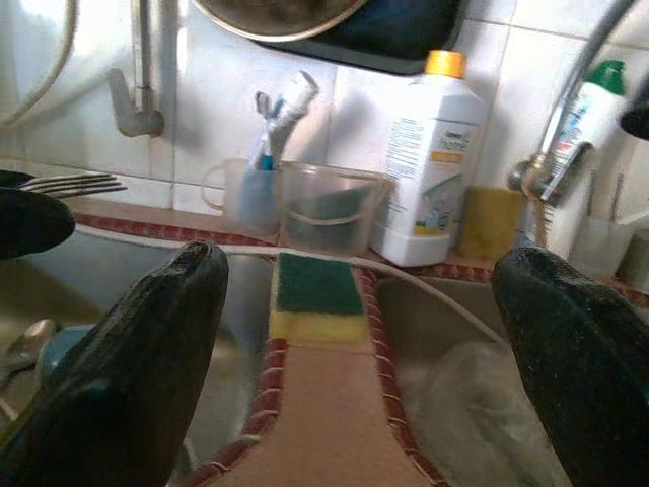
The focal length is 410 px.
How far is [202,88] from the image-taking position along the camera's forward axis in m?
0.486

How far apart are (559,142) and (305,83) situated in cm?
30.3

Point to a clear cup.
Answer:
(335, 209)

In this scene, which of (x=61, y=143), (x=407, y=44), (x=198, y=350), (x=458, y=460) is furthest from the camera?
(x=61, y=143)

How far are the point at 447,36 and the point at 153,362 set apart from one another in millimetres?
464

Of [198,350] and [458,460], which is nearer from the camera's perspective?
[198,350]

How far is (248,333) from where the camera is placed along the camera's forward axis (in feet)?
1.496

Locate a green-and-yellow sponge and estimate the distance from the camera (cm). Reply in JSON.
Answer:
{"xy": [313, 295], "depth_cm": 31.0}

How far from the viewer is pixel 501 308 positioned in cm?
9.8

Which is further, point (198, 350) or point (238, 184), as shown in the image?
point (238, 184)

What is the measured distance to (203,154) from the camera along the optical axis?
0.512 m

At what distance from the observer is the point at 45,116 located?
495mm

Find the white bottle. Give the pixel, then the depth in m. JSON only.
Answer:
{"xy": [431, 161], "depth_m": 0.414}

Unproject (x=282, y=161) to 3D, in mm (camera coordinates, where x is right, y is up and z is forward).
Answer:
(-48, 87, 476)

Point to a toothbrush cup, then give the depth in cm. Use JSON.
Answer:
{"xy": [243, 193], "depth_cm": 46.2}

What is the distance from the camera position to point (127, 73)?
47.9 cm

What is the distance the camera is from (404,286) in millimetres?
446

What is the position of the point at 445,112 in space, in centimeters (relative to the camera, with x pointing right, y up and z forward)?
(11.9, 12.2, 40.0)

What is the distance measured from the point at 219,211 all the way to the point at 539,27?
1.440 ft

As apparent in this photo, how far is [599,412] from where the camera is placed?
6.4cm

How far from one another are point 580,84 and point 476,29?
5.13 inches
